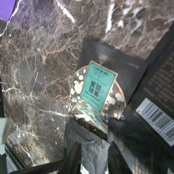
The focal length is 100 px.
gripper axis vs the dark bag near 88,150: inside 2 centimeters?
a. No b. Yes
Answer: a
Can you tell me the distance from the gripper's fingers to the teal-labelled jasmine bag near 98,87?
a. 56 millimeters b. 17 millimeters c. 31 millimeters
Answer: a
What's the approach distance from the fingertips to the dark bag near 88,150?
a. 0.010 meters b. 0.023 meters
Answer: b
